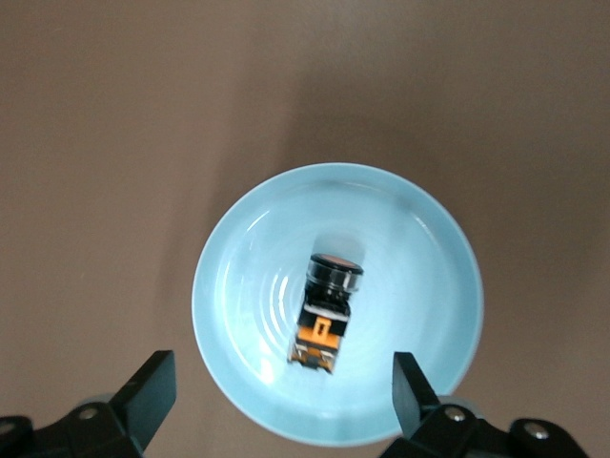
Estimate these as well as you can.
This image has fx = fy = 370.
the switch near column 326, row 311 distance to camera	22 centimeters
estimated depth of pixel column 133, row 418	12 centimeters
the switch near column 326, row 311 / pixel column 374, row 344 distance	6 centimeters
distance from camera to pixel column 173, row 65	24 centimeters
